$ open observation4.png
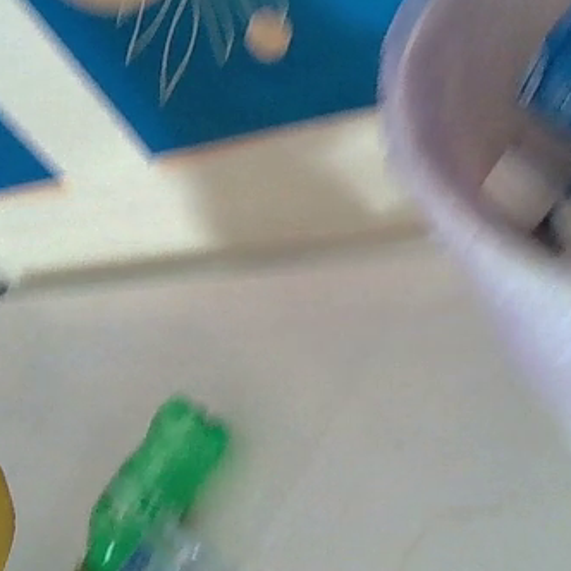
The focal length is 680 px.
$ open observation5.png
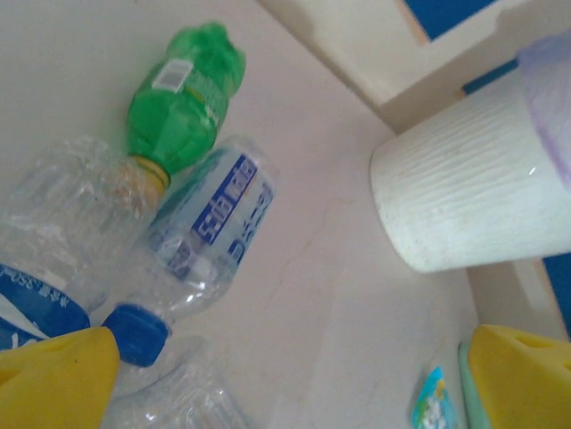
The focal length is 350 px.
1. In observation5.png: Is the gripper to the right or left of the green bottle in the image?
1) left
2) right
2) right
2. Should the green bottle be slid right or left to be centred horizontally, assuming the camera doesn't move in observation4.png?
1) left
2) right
2) right
